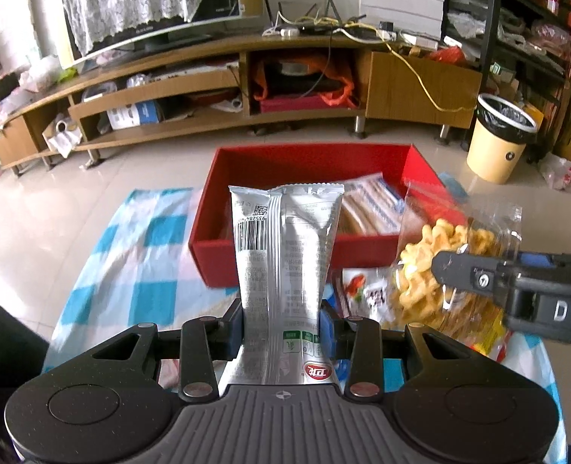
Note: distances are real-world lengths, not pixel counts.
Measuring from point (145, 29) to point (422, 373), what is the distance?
1216 mm

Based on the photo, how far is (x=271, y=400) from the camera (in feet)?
0.184

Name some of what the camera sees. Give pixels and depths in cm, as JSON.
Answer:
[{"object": "silver foil snack pouch", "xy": [284, 258], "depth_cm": 13.8}]

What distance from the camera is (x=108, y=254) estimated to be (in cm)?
32.2

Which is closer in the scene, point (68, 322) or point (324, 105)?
point (68, 322)

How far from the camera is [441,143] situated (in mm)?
1016

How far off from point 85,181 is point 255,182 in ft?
3.143

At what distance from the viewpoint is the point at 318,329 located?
0.122 metres

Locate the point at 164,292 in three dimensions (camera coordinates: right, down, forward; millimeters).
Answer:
(-132, 65, 285)

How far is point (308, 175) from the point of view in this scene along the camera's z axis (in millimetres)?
401

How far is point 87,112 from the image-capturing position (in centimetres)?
80.4

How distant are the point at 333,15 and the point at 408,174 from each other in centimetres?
88.8

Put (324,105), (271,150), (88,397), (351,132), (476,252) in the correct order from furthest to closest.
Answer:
(351,132) > (324,105) > (271,150) > (476,252) > (88,397)

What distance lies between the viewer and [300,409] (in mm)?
53

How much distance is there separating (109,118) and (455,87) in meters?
1.298

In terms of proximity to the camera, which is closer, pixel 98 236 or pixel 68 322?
pixel 68 322

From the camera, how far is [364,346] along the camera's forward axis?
0.080 meters

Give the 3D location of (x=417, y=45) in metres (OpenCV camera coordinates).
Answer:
(0.451, -0.641, 0.736)
